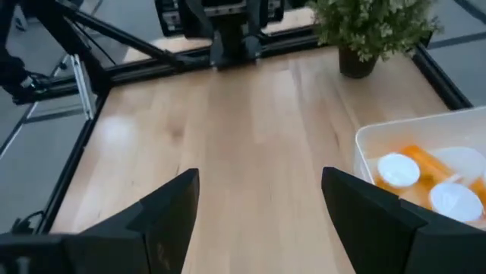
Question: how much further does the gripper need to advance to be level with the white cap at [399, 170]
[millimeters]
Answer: 166mm

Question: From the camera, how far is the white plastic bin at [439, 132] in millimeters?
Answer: 339mm

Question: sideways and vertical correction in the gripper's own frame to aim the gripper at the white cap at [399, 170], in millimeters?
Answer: right: 176mm / down: 86mm

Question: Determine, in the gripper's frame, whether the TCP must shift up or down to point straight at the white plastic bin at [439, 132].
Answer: down

